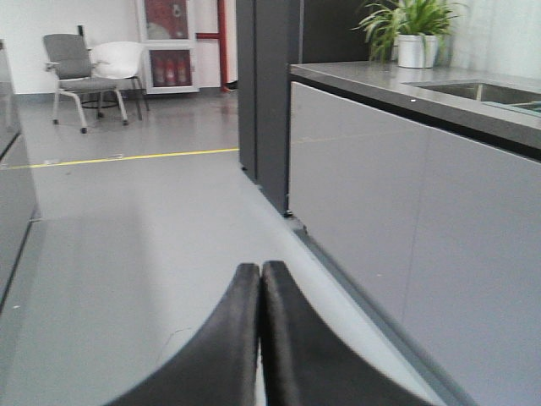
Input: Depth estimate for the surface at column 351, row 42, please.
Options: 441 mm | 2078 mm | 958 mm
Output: 2078 mm
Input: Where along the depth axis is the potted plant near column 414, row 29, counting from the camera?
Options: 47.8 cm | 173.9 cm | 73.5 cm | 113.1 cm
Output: 173.9 cm
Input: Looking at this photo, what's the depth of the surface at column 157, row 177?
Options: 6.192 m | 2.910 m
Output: 2.910 m
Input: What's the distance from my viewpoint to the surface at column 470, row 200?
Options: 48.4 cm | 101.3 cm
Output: 101.3 cm
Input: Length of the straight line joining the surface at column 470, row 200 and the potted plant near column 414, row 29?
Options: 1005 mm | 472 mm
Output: 1005 mm
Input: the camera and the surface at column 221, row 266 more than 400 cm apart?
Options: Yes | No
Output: No
